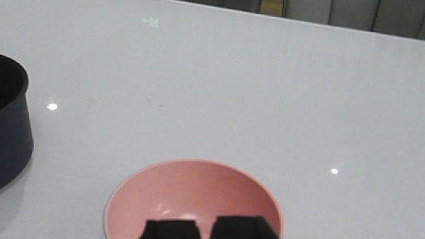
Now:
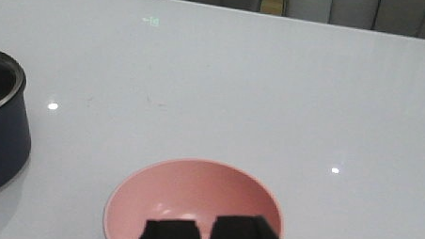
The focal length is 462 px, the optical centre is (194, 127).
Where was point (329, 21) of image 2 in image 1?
[329, 22]
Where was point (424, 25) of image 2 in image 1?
[423, 27]
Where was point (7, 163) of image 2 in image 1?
[8, 163]
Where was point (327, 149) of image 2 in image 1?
[327, 149]
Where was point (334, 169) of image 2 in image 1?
[333, 170]
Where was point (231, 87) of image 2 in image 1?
[231, 87]
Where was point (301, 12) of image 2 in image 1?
[301, 13]
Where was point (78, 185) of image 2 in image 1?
[78, 186]
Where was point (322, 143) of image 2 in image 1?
[322, 144]
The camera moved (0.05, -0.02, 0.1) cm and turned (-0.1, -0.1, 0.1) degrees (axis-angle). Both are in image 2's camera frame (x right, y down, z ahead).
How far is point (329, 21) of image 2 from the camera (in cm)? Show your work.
In image 1: (329, 22)
Lens distortion: small
Corrected for the turn = (329, 22) rotated by (0.1, 0.1, -0.1) degrees = (330, 21)
Disparity in x = 330 - 329 = 1 px, too small to triangulate
Estimated depth ≈ 122.6 cm
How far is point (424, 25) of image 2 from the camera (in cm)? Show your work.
In image 1: (423, 27)
Lens distortion: small
Corrected for the turn = (423, 27) rotated by (0.1, 0.1, -0.1) degrees = (424, 26)
Disparity in y = 26 - 25 = 1 px, too small to triangulate
Estimated depth ≈ 113.6 cm
